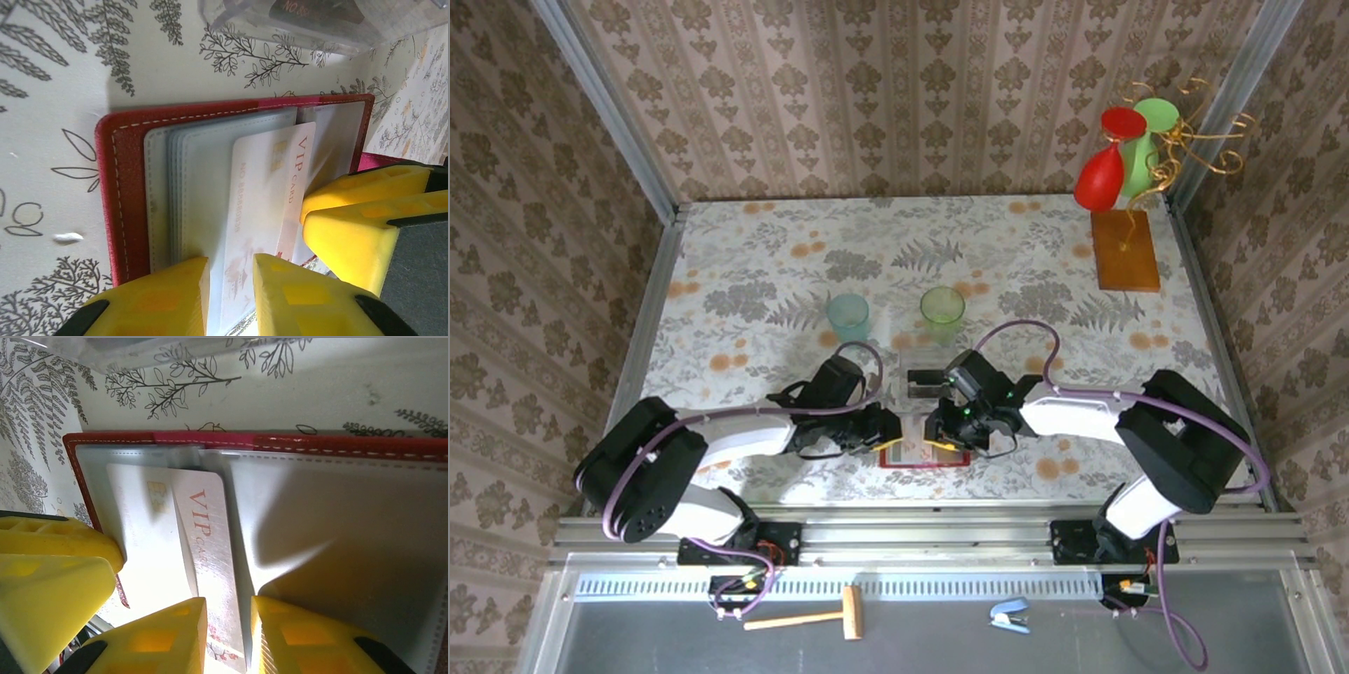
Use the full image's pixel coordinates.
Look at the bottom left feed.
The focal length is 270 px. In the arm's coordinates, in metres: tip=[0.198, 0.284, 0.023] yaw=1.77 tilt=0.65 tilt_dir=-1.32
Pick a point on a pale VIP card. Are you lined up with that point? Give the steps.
Pale VIP card: pixel (203, 534)
Going straight down, the gripper lands at: (238, 600)
Error right in the image ≈ -0.014 m
Error up in the image ≈ 0.023 m
Image right, in the arm's axes = (cos(yaw), sin(yaw)) = (cos(1.77), sin(1.77)) = (-0.198, 0.980)
Image up, in the arm's axes = (-sin(yaw), cos(yaw)) = (-0.980, -0.198)
Move = error right * image right + error up * image up = -0.014 * (-0.198, 0.980) + 0.023 * (-0.980, -0.198) = (-0.020, -0.018) m
Goal = tip + move = (0.198, 0.284) + (-0.020, -0.018) = (0.178, 0.266) m
Length of the move = sqrt((-0.020)^2 + (-0.018)^2) = 0.027 m
Lined up (within 0.02 m)? 0.027 >= 0.02, so no
